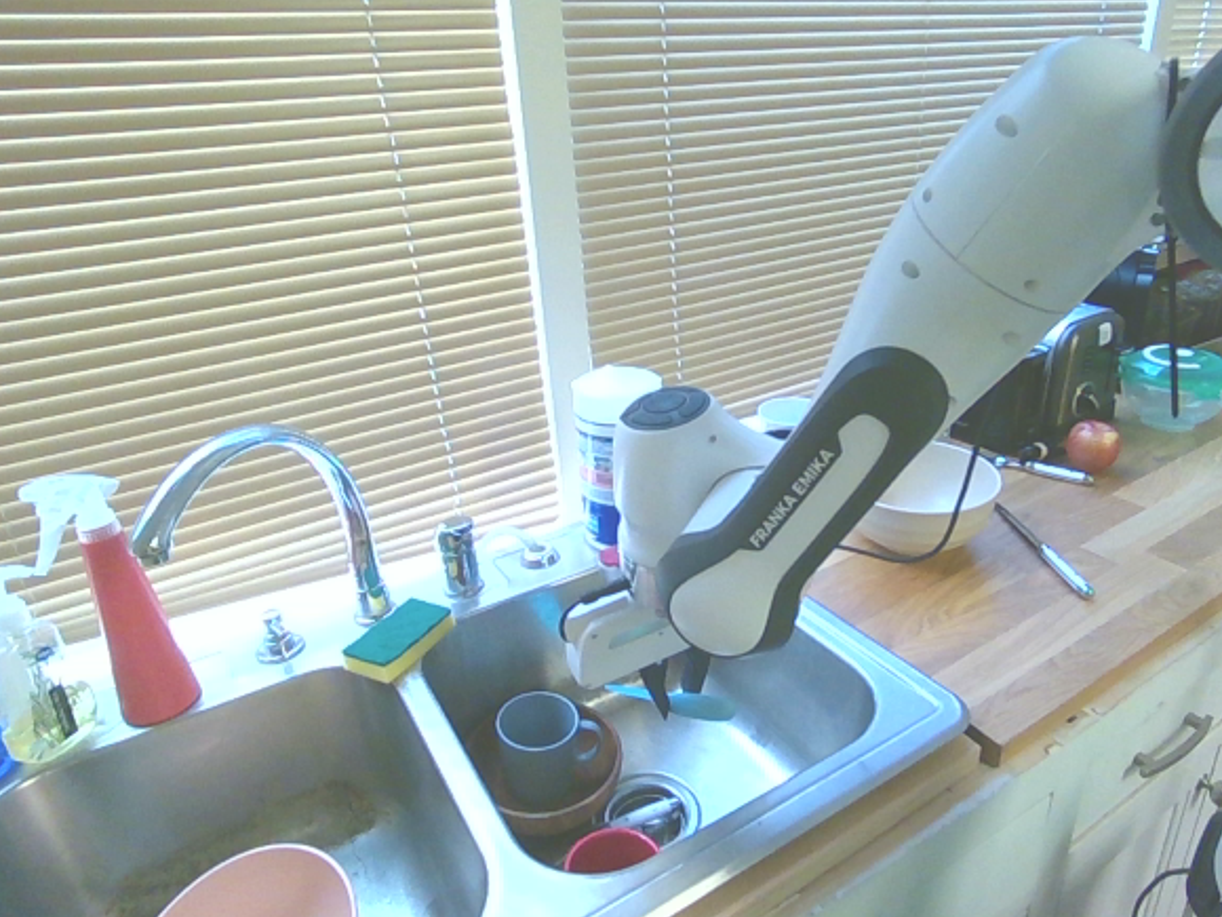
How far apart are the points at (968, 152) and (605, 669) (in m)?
0.49
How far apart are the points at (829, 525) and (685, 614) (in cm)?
11.9
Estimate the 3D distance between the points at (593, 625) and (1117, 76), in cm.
51.0
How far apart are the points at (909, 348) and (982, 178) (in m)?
0.09
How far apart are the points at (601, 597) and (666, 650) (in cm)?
9.4
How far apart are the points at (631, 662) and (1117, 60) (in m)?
0.55
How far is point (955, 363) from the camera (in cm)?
44.3
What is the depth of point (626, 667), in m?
0.72
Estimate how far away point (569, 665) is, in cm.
71.4
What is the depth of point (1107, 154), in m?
0.38
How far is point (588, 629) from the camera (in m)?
0.68
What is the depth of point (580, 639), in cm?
68.4
